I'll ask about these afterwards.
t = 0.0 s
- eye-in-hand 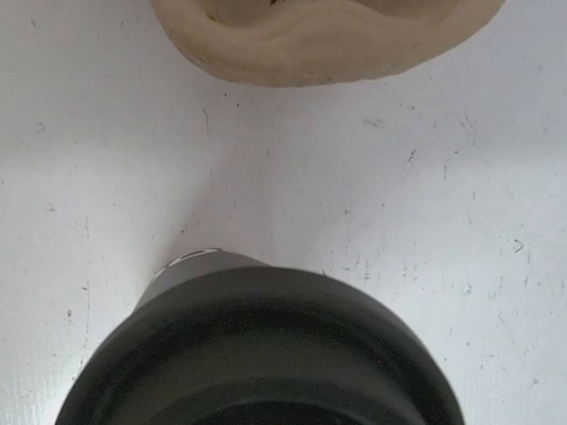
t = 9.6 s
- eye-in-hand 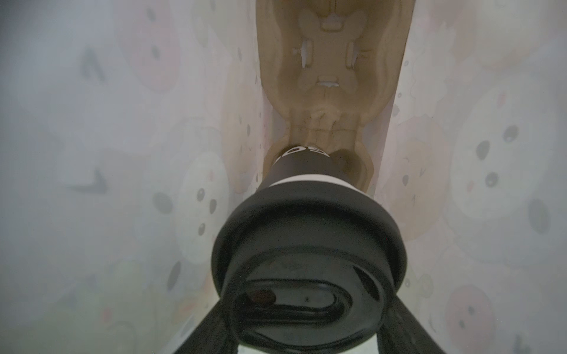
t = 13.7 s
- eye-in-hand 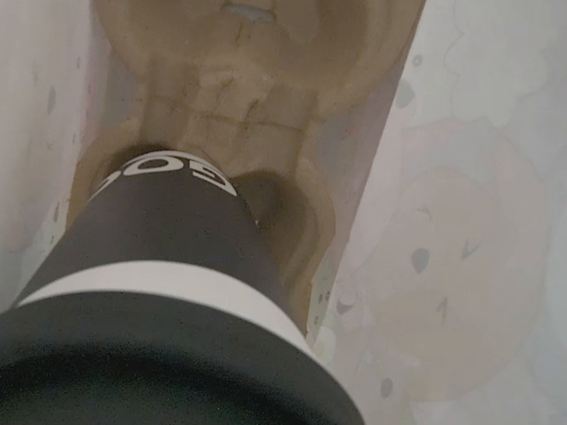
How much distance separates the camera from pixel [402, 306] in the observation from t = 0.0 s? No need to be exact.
approximately 8 inches
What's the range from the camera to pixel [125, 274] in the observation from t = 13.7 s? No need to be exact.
approximately 3 inches
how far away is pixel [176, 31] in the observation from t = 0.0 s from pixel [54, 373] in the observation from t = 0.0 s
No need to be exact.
approximately 6 inches
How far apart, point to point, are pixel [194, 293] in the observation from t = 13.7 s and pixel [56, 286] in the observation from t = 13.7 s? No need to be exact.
approximately 1 inch
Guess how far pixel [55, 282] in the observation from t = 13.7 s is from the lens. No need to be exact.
approximately 3 inches
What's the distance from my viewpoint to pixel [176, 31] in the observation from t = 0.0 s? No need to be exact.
approximately 5 inches
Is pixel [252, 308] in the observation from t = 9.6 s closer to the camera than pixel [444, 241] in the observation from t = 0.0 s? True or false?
true
